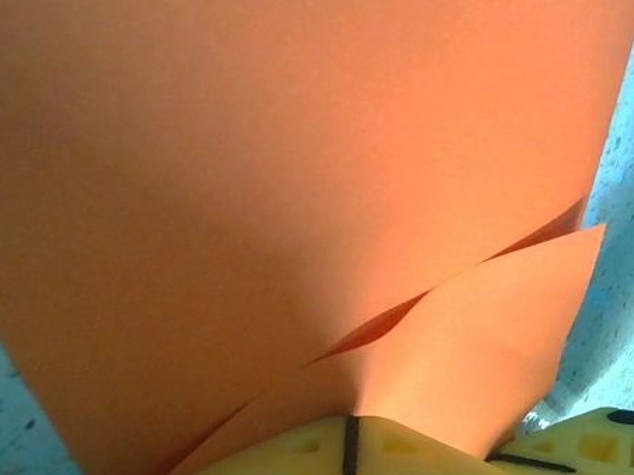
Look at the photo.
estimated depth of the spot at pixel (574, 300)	14 centimetres
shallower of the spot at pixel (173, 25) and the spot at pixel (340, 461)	the spot at pixel (173, 25)
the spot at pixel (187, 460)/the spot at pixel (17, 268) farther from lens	the spot at pixel (187, 460)
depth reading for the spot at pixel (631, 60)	11 centimetres
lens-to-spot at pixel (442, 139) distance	8 centimetres
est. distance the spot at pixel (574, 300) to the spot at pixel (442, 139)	9 centimetres
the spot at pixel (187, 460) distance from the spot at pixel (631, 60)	11 centimetres
